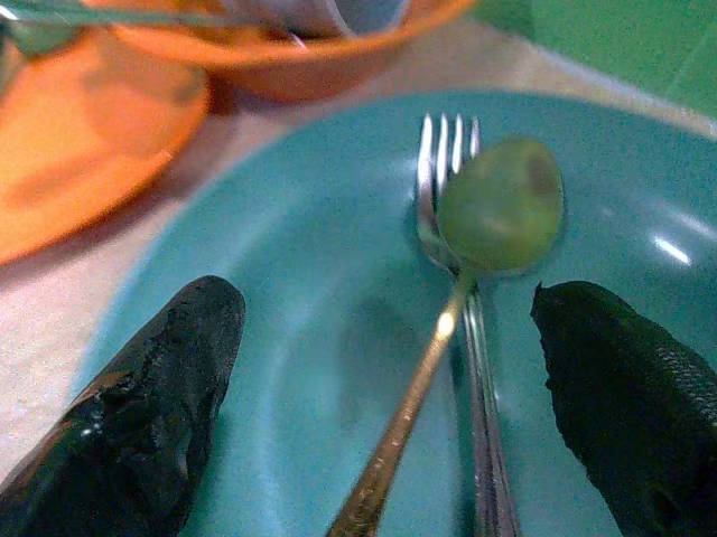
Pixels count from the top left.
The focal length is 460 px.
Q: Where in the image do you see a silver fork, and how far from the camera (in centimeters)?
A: 447,168, 15.4 cm
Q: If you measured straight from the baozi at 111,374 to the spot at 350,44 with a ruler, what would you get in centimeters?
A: I can't find the baozi in this picture.
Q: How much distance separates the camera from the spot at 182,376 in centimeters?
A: 7.1 cm
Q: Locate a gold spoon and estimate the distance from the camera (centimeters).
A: 497,206, 13.4 cm
